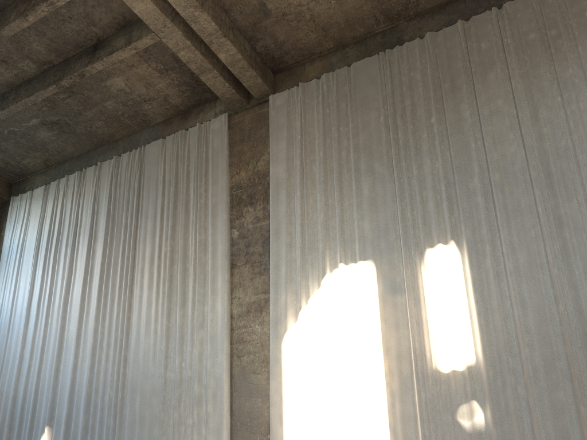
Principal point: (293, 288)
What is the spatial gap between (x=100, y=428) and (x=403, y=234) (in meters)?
7.33

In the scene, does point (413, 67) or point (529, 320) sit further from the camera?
point (413, 67)

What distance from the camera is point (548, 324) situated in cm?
709

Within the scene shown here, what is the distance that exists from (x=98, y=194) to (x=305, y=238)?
6.28m

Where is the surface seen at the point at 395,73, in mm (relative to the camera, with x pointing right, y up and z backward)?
(1922, 4054, -9518)

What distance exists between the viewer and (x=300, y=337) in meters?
8.84

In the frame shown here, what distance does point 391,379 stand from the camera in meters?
7.95

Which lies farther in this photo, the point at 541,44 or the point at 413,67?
the point at 413,67

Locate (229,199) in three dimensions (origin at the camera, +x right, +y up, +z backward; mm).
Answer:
(-1374, 1897, -10731)

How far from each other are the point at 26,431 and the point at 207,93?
8.89 meters

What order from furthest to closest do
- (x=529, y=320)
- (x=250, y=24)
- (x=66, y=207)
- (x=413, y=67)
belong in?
(x=66, y=207) → (x=250, y=24) → (x=413, y=67) → (x=529, y=320)

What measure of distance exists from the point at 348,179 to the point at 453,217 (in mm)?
2140

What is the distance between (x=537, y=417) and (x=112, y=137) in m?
11.8

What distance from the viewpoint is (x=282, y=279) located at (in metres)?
9.44

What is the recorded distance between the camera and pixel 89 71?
1028cm

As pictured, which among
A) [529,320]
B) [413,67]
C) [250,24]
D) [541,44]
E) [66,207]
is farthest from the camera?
[66,207]

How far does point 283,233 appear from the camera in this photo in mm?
9722

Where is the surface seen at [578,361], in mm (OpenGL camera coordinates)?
(3826, -982, -6758)

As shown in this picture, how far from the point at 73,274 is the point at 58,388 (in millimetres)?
2760

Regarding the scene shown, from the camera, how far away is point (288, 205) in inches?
388

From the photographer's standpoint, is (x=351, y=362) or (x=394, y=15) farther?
(x=394, y=15)

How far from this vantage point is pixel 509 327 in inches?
290

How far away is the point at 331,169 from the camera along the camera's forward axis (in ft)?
31.7
